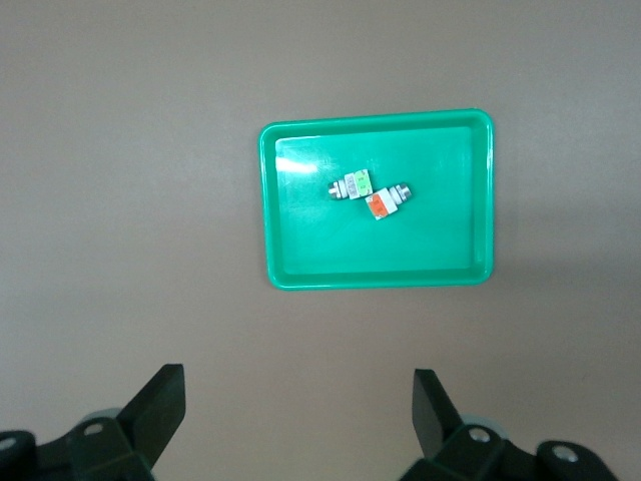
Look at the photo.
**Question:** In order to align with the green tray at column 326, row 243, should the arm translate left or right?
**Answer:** right

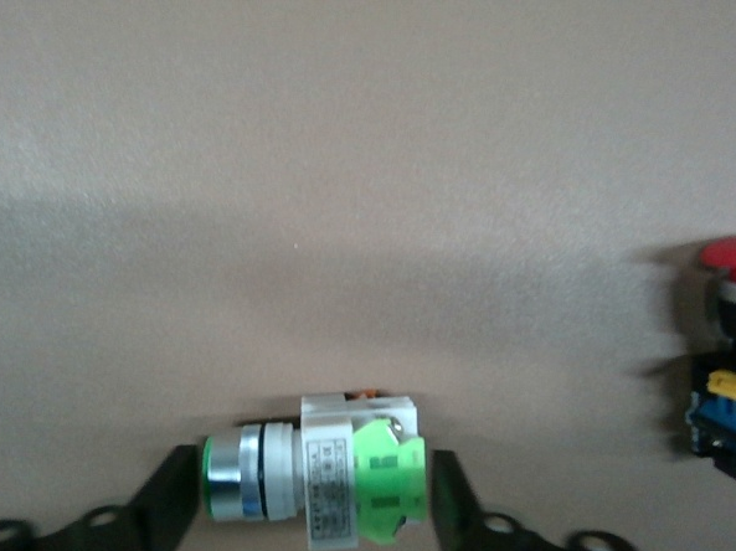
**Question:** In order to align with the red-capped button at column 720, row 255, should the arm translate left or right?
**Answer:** right

